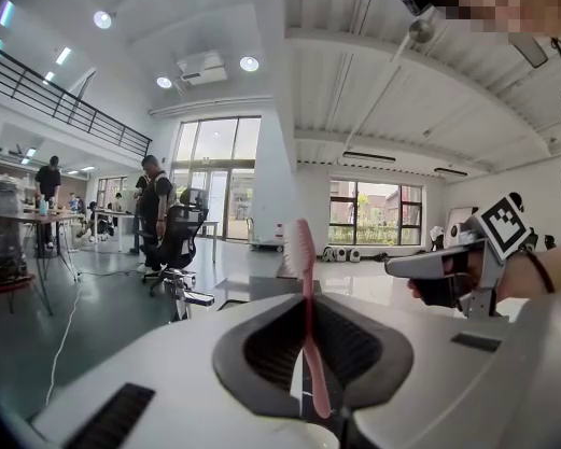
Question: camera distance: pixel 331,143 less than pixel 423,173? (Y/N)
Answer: Y

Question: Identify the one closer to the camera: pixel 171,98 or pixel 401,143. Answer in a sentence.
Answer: Checking pixel 171,98 against pixel 401,143, the one with less depth is pixel 401,143.

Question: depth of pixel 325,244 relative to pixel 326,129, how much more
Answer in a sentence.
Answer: Relative to pixel 326,129, pixel 325,244 is further back by 178cm.

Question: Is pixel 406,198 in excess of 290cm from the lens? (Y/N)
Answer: Y

